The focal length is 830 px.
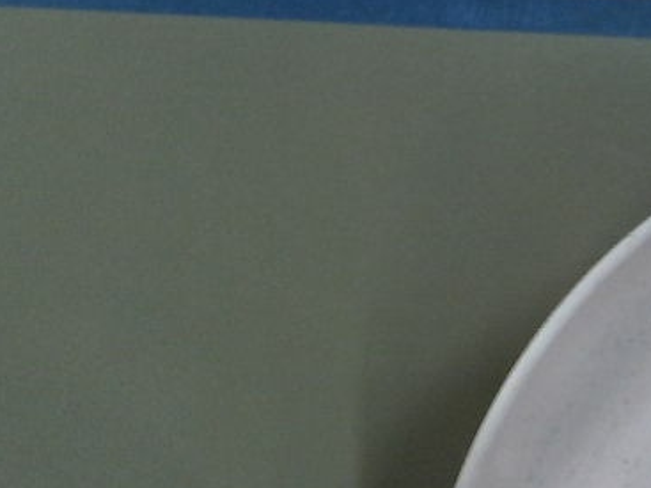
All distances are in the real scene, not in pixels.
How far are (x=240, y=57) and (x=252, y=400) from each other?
7.3 centimetres

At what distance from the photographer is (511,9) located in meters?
0.183

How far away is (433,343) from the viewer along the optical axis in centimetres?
17.7

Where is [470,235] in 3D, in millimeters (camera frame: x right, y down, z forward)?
(32, -2, 179)

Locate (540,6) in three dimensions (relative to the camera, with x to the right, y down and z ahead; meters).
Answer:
(0.049, -0.054, 0.184)

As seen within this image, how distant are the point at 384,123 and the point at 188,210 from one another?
4.6cm

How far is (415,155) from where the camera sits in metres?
0.180

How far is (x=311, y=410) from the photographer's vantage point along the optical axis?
17.6 centimetres

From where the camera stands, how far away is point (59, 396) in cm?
17.5

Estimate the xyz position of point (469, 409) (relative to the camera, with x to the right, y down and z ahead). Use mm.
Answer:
(31, 36, 176)

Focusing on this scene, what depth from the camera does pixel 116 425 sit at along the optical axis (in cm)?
17.5

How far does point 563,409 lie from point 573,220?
0.143ft

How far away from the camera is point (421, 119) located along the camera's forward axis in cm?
18.1

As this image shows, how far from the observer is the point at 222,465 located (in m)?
0.174

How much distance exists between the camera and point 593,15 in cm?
18.4

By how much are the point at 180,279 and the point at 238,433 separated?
0.034 metres

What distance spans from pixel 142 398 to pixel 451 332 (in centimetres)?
6.6
